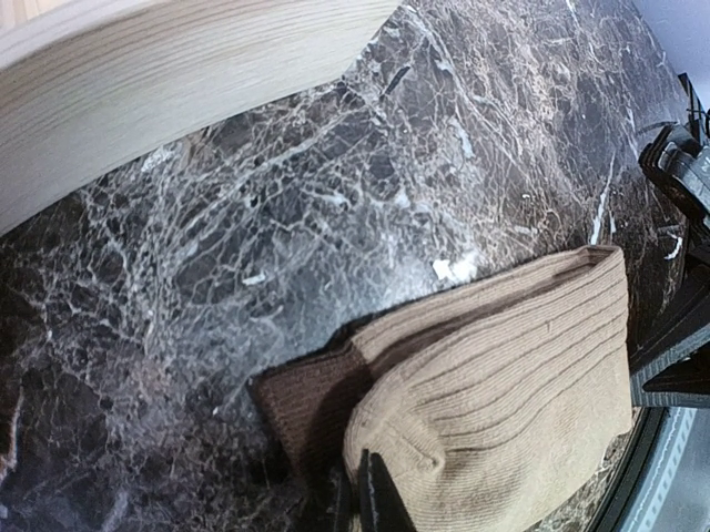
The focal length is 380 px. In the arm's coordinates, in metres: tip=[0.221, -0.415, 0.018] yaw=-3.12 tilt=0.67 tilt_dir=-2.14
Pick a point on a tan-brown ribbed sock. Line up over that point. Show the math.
Tan-brown ribbed sock: at (494, 421)
Going straight down, the gripper lands at: (353, 465)
Offset right in the picture ≈ 0.045 m
Offset up in the picture ≈ 0.005 m
Picture right, in the arm's axes = (cos(yaw), sin(yaw)) = (cos(-3.12), sin(-3.12)) = (-1.000, -0.022)
Picture up, in the arm's axes = (-sin(yaw), cos(yaw)) = (0.022, -1.000)
Move = offset right · picture right + offset up · picture up = 0.045 · (-1.000, -0.022) + 0.005 · (0.022, -1.000) = (-0.045, -0.006) m
Goal = tip + move = (0.221, -0.415) + (-0.045, -0.006) = (0.176, -0.421) m
Length of the move = √((-0.045)² + (-0.006)²) = 0.045 m
Lined up before moving (within 0.02 m)? 0.045 ≥ 0.02, so no
